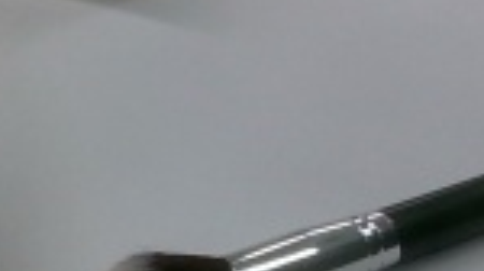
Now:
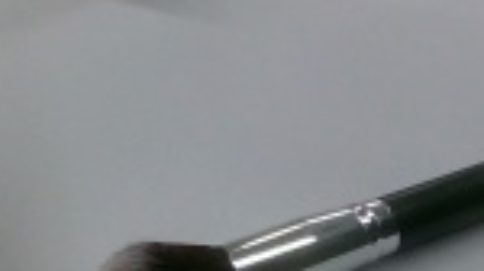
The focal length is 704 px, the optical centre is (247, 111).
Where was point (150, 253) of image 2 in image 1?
[152, 263]
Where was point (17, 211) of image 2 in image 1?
[19, 220]
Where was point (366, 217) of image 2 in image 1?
[367, 229]
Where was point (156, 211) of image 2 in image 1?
[158, 221]
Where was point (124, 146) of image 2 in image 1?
[126, 156]
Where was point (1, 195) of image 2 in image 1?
[3, 204]
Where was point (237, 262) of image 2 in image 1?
out of view
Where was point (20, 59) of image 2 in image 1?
[23, 68]
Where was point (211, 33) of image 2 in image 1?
[213, 44]
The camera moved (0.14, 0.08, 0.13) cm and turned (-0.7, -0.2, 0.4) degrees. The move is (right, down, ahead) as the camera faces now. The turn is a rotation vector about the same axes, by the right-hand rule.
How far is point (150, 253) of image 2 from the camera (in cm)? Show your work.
Same point in image 1: (152, 263)
Lens distortion: small
With the camera's turn undone = (152, 263) rotated by (0.7, 0.2, -0.4) degrees = (156, 255)
Shift in x = 156 − 150 = 6 px, too small to triangulate
Depth ≈ 18.2 cm
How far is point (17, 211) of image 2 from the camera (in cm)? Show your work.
Same point in image 1: (19, 220)
Lens distortion: small
With the camera's turn undone = (19, 220) rotated by (0.7, 0.2, -0.4) degrees = (23, 213)
Shift in x = 23 − 17 = 6 px, too small to triangulate
Depth ≈ 23.4 cm
